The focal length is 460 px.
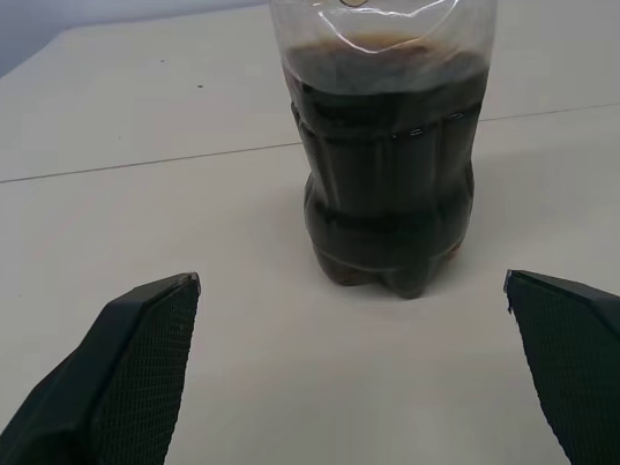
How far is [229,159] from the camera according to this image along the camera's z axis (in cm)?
25.9

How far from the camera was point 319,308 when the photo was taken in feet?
0.565

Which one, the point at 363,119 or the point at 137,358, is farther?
the point at 363,119

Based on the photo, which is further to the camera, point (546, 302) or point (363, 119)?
point (363, 119)

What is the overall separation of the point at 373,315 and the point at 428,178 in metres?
0.054

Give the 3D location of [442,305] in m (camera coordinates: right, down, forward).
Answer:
(0.049, 0.027, 0.165)

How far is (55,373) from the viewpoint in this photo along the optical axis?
6.3 centimetres

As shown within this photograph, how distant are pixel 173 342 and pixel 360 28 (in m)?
0.096

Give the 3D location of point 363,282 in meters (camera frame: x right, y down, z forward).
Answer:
(0.021, 0.020, 0.179)

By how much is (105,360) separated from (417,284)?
0.124m

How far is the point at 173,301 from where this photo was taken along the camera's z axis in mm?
87

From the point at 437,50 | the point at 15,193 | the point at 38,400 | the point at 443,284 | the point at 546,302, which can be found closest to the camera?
the point at 38,400

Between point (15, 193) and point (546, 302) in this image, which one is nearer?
point (546, 302)

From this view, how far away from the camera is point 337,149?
0.462ft

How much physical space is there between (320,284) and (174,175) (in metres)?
0.118

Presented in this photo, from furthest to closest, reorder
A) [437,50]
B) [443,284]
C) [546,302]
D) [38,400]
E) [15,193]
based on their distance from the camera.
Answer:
[15,193] → [443,284] → [437,50] → [546,302] → [38,400]

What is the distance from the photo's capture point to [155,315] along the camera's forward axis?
3.03 inches

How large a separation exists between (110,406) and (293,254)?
137mm

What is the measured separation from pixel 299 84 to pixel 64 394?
4.10 inches

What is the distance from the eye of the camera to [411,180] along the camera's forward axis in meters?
0.146

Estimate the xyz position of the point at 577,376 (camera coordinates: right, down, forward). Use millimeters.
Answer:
(45, 24, 75)

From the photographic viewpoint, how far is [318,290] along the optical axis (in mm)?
180

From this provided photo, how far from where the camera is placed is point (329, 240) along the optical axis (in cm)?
16.5
